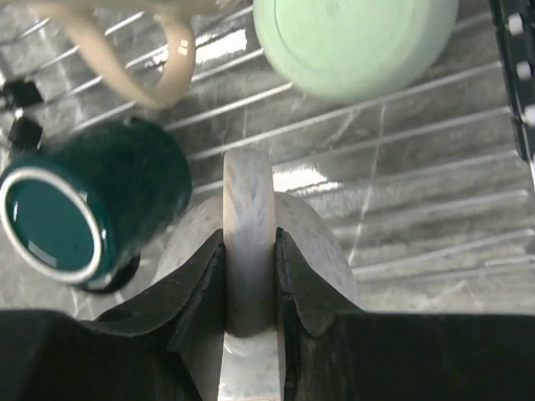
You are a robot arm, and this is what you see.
Q: Jaw opening for the dark teal cup near column 87, row 198? Reply in plain English.
A: Something like 11.3 cm.
Q: For the handle near column 75, row 19 and the dark teal cup near column 87, row 198, which is farther from the camera? Reply in plain English.
A: That's the dark teal cup.
